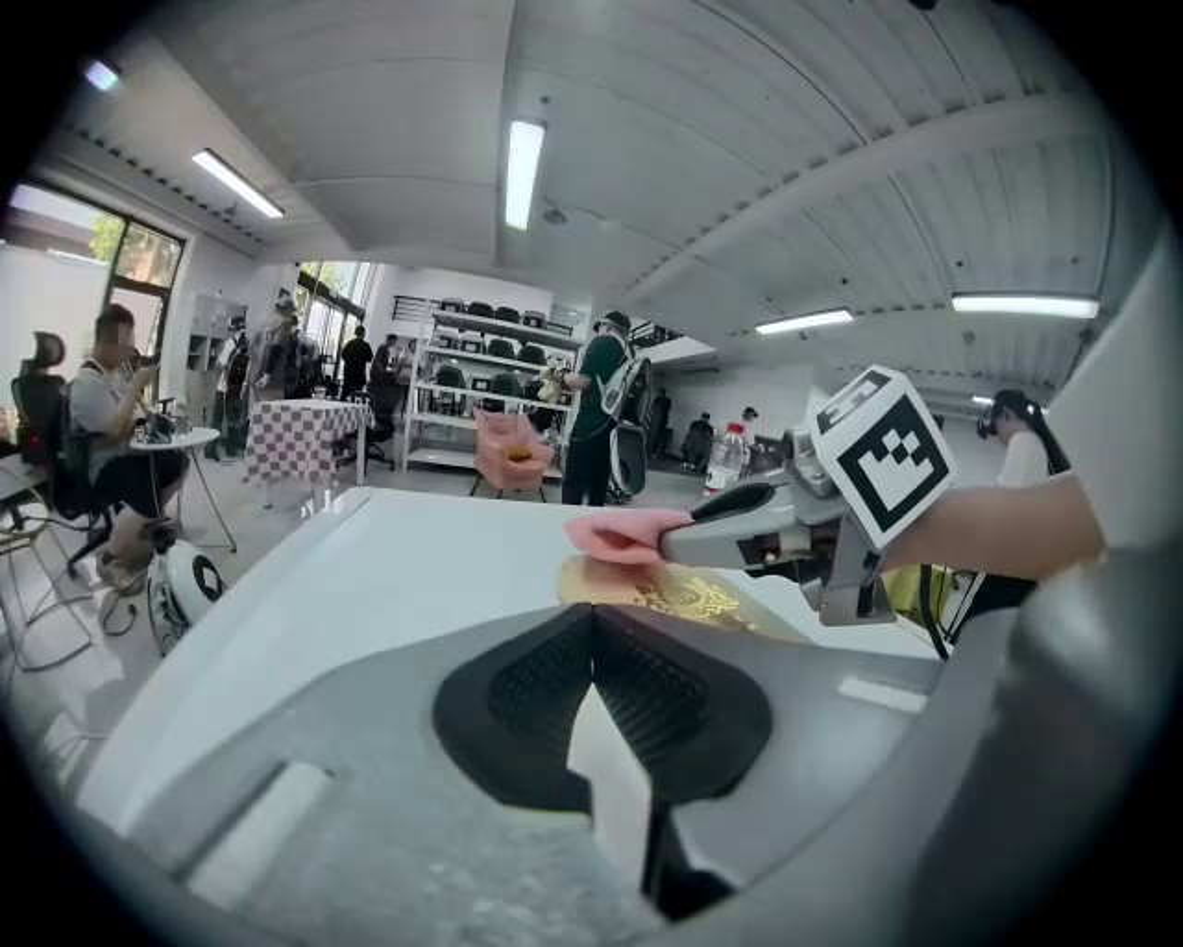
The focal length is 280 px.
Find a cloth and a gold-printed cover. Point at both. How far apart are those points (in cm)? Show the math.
Cloth: pixel (625, 537), depth ≈ 21.4 cm
Gold-printed cover: pixel (705, 596), depth ≈ 23.7 cm
Offset across the image ≈ 10.3 cm
Depth offset = 23.7 − 21.4 = 2.3 cm
Straight-line distance = √(offset across the image² + depth offset²) = √(10.3² + 2.3²) = 10.6 cm
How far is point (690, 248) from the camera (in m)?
2.396
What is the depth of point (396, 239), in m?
2.508
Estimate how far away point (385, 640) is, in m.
0.167
